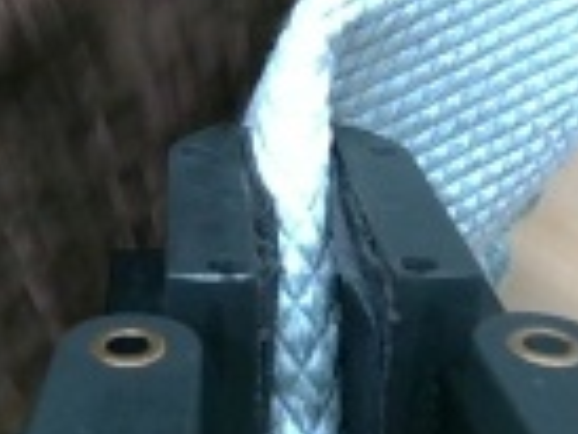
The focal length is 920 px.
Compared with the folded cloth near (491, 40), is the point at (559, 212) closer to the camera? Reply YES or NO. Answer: NO
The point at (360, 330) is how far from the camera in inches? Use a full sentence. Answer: The range from the camera to the point at (360, 330) is 3.3 inches.
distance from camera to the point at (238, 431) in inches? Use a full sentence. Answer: Along the camera's viewing axis, the point at (238, 431) is 3.1 inches out.
